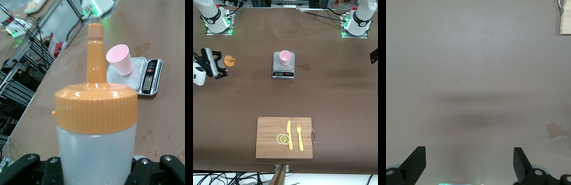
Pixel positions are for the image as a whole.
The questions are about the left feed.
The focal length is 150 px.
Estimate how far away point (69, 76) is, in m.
0.718
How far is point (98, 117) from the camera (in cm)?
8.6
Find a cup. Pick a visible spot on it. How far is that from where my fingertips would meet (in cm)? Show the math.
Where the fingertips would meet: at (103, 147), depth ~ 16.4 cm
Cup: at (120, 59), depth ~ 45.8 cm
Forward = object depth - fingertip depth = 45.8 - 16.4 = 29.4 cm
Right of the fingertips ~ 3.2 cm
Down from the fingertips ~ -16.2 cm
Distance = sqrt(forward**2 + right**2 + down**2) = sqrt(29.4**2 + 3.2**2 + (-16.2)**2) = 33.7 cm
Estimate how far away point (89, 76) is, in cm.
10.3
